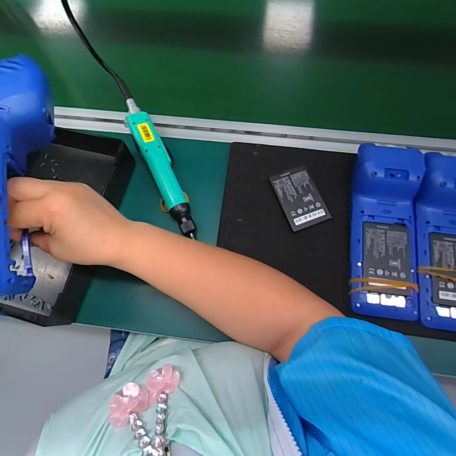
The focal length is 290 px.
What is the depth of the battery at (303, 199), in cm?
40.4
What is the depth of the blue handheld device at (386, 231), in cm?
35.9
